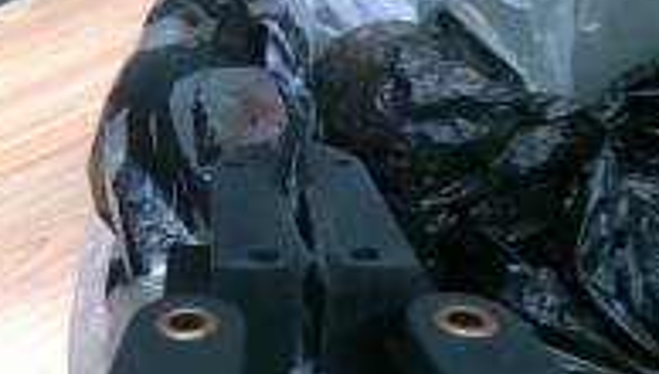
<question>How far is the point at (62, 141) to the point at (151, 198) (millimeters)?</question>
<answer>285</answer>
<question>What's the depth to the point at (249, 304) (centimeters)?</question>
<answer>8.0</answer>
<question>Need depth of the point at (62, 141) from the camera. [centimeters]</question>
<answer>37.4</answer>
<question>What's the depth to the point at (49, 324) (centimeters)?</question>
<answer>31.8</answer>
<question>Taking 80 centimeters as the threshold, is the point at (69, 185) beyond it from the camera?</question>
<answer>No.</answer>
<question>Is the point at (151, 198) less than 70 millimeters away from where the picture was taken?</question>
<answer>No.</answer>
